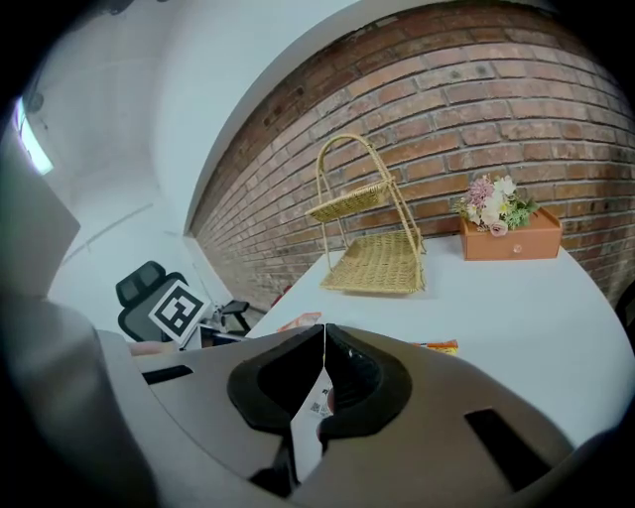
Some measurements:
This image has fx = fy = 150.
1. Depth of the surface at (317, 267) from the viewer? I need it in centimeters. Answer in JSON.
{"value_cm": 58.1}
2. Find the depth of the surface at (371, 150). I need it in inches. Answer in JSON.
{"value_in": 9.5}
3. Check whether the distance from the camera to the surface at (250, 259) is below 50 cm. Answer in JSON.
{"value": false}
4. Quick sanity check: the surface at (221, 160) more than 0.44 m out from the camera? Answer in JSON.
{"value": true}
